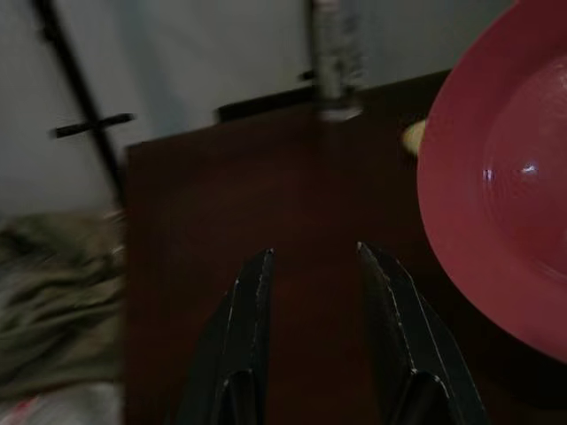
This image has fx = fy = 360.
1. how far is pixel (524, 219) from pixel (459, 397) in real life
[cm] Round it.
Around 18 cm.
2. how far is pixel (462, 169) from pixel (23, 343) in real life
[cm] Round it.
Around 84 cm.
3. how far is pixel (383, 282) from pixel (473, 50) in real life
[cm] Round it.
Around 18 cm.
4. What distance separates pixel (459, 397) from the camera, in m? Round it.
I'd say 0.06 m.
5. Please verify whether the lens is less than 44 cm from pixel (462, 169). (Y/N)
Y.
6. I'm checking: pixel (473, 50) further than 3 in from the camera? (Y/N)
Y.
